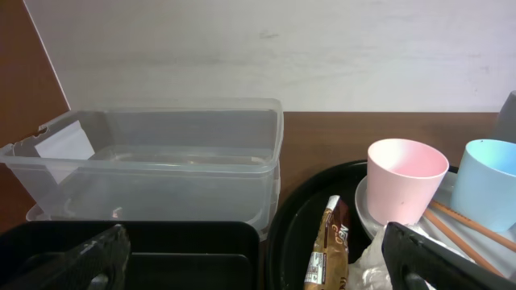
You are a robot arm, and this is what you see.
Prompt: After a pan to centre the blue cup at (484, 190) that goes twice as far as needed, on which side of centre does the blue cup at (484, 190) end up, right or left?
(a) left
(b) right
Response: (a) left

Prompt: If you push the blue cup at (484, 190) sideways from its left side, as seen from the camera, does it move away from the gripper or toward the gripper?
(a) away from the gripper
(b) toward the gripper
Response: (a) away from the gripper

Prompt: If the pink cup at (407, 165) slid straight toward the gripper, which way would it move across this image, right or left?
(a) left
(b) right
Response: (a) left

Prompt: If one arm comes in from the left edge of the photo and another from the right, which arm is farther from the pink cup at (407, 165), right or left?
(a) left
(b) right
Response: (a) left

